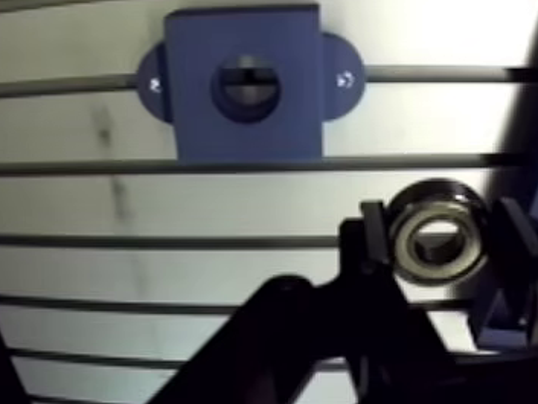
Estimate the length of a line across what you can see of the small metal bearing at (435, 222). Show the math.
Actual size ~ 3.3 cm
Endpoints: (435, 180), (435, 284)
Apparent size = 284 - 180 = 104 px
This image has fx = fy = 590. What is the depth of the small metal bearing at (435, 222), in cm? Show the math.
Depth = focal length * actual size / apparent size = 590 * 3.3 / 104 = 18.7 cm
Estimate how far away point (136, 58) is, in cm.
29.5
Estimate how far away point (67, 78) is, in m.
0.30
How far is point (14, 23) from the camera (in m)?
0.28
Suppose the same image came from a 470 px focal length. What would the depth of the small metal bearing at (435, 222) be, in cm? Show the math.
Depth = focal length * actual size / apparent size = 470 * 3.3 / 104 = 14.9 cm
